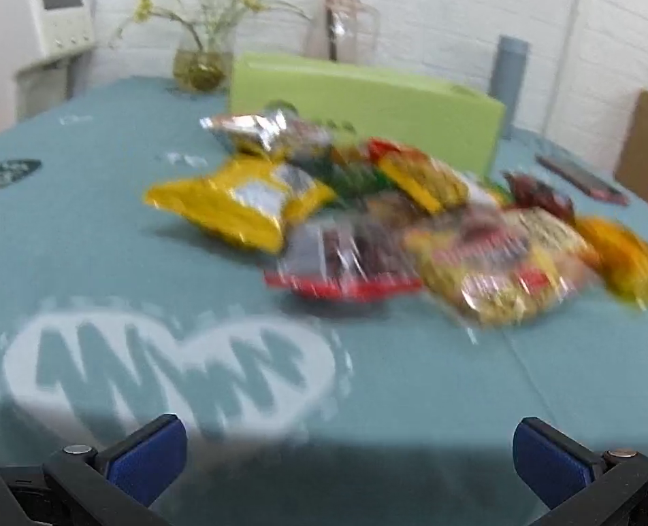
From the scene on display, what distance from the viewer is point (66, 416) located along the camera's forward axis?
18.0cm

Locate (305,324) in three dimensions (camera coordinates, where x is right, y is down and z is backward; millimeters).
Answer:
(-10, 31, -258)

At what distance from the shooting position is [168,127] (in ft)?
1.884

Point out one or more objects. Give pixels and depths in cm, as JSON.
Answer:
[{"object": "plant vase", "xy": [205, 59], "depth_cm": 80.1}, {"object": "large noodle pack", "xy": [501, 263], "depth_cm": 29.1}, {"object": "yellow bag", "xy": [242, 202], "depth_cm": 29.6}, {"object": "open green box", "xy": [365, 107], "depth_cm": 48.9}]

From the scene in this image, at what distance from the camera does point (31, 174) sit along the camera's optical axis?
399 mm

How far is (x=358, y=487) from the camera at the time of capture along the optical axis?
19.3 centimetres

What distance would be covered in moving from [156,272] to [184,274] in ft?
0.055

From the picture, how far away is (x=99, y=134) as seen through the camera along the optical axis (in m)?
0.525

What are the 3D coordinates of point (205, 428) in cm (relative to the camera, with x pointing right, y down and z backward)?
(-4.7, 6.3, -18.5)

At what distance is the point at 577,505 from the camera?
0.070 m

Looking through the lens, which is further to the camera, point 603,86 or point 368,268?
point 603,86

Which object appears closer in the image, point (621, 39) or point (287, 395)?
point (287, 395)

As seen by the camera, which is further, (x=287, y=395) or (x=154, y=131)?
(x=154, y=131)

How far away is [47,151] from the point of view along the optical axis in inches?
18.04

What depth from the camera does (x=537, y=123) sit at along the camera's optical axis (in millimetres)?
1000

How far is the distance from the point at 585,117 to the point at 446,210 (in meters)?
0.871

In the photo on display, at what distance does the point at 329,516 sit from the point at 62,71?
37.70 inches

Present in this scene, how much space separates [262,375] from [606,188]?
0.598 meters
